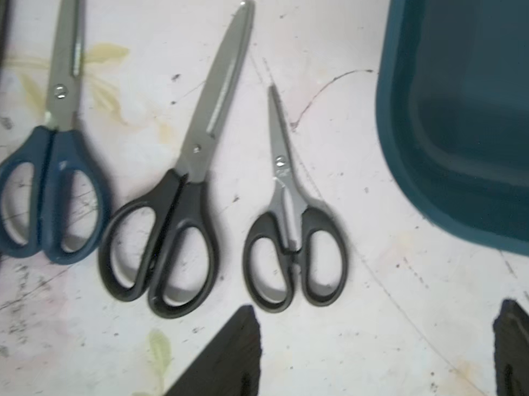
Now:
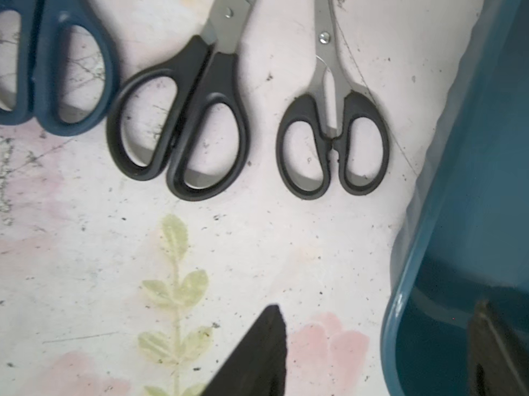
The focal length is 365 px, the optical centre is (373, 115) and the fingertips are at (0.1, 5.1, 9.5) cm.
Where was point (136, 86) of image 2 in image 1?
[124, 215]
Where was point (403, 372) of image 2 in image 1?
out of view
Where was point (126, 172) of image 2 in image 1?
[114, 295]
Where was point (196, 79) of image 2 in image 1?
[171, 208]
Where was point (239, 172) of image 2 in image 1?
[210, 289]
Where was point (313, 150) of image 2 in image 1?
[277, 264]
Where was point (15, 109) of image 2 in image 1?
[28, 242]
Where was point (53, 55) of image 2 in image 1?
[57, 196]
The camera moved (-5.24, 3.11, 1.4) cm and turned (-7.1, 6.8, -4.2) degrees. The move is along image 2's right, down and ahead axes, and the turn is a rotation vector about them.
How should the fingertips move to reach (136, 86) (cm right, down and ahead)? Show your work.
Same point in image 1: (124, 215)
Lens distortion: small
Without the rotation = (124, 215) rotated by (7.1, -6.8, 4.2) degrees = (56, 154)
Shift in x = 56 - 136 = -80 px
Pixels from centre = 56 - 373 = -317 px
Depth = (focal length * move right - pixels from centre * move ahead) / shift = (365 * (-5.24) - (-317) * 1.4) / (-80) = (-1912.6 - (-443.8)) / (-80) = -1468.8 / (-80) = 18.4 cm
Right of the camera: about -12.0 cm
Down from the camera: about -1.3 cm
From the fingertips = (right, down, depth) - fingertips = (-12.0, -1.3, 18.4) - (0.1, 5.1, 9.5) = (-12.1, -6.4, 8.9) cm
Between the fingers? no
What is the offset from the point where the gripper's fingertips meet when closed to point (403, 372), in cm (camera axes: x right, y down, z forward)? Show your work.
Same point in image 1: out of view, so can't triangulate
Depth by eye: about 15.1 cm
Right of the camera: about 1.2 cm
Down from the camera: about 10.0 cm
From the fingertips = (right, down, depth) - fingertips = (1.2, 10.0, 15.1) - (0.1, 5.1, 9.5) = (1.1, 4.9, 5.6) cm
Between the fingers? no
